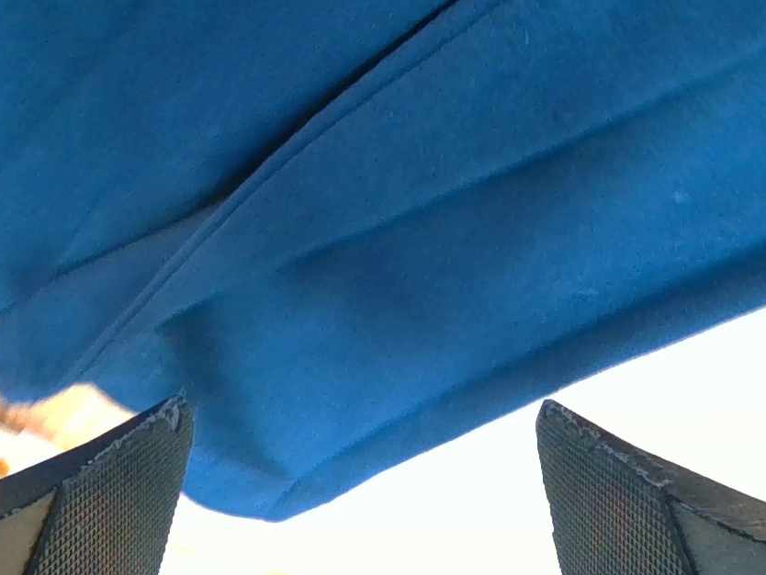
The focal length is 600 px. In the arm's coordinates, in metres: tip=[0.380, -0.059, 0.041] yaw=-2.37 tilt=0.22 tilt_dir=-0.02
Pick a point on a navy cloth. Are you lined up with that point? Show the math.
Navy cloth: at (345, 214)
Going straight down, the gripper lands at: (376, 345)
Gap right in the picture ≈ -0.007 m
Gap up in the picture ≈ 0.042 m
Picture right, in the arm's axes = (cos(yaw), sin(yaw)) = (cos(-2.37), sin(-2.37)) = (-0.717, -0.697)
Picture up, in the arm's axes = (-sin(yaw), cos(yaw)) = (0.697, -0.717)
Move = gap right × picture right + gap up × picture up = -0.007 × (-0.717, -0.697) + 0.042 × (0.697, -0.717) = (0.034, -0.025) m
Target = tip + move = (0.380, -0.059) + (0.034, -0.025) = (0.414, -0.084) m
Distance to move = √(0.034² + (-0.025)²) = 0.042 m
Lined up (within 0.02 m)? 0.042 ≥ 0.02, so no
